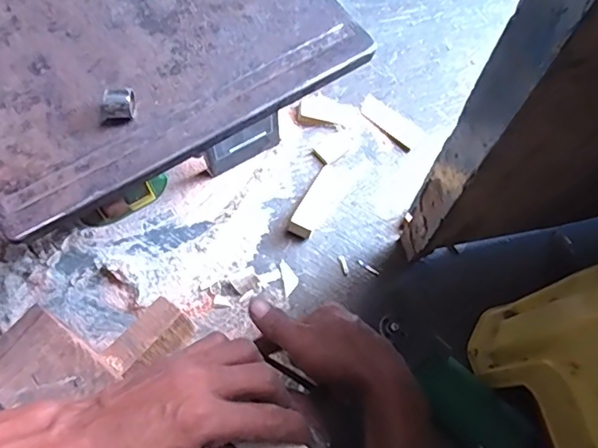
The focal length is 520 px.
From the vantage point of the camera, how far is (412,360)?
1.654ft

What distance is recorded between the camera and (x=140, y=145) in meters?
0.406

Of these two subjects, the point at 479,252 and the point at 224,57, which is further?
the point at 479,252

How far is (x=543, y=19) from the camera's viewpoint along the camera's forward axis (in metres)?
0.305

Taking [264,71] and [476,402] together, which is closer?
[264,71]

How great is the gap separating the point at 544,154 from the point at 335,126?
1.065ft

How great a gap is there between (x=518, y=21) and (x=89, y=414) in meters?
0.359

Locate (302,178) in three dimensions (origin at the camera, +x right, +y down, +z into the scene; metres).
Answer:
(0.005, -0.058, 0.664)

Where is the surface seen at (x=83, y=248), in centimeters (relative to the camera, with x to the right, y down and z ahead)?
(-25.9, 2.9, 62.3)

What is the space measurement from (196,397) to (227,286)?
11.87 inches

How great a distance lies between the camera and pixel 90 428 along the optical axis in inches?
11.99

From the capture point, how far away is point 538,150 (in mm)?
403

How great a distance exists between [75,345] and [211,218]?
0.229m

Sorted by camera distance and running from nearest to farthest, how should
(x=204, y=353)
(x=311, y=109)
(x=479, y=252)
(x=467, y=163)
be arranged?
(x=204, y=353) < (x=467, y=163) < (x=479, y=252) < (x=311, y=109)

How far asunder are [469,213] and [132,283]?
0.379 metres

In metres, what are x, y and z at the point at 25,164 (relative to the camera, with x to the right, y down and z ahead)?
(-0.208, -0.045, 0.396)

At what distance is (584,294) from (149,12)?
44.0 cm

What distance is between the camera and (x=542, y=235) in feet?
2.036

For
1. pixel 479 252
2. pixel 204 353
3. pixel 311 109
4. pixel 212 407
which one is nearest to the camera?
pixel 212 407

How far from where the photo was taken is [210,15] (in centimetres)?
45.8

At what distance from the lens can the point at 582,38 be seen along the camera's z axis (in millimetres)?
292

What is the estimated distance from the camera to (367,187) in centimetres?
66.3

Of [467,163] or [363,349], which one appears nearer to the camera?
[363,349]
